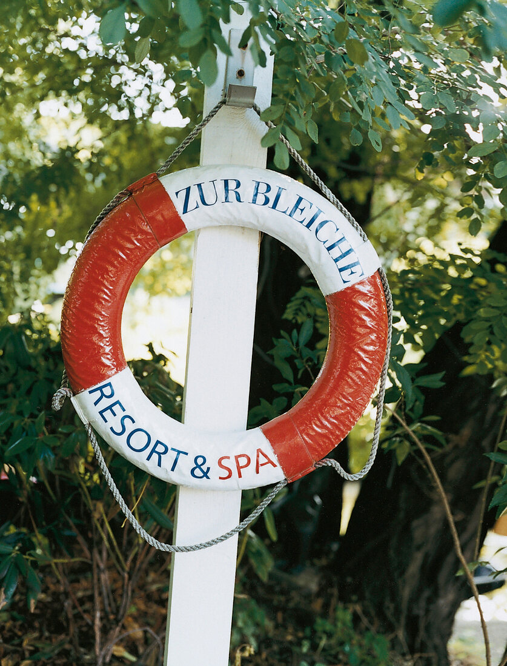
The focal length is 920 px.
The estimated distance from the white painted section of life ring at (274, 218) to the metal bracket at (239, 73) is 32 cm.
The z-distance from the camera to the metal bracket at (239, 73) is 198 cm.
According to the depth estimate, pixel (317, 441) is 206 cm from the camera.
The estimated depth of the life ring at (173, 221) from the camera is 201 cm.
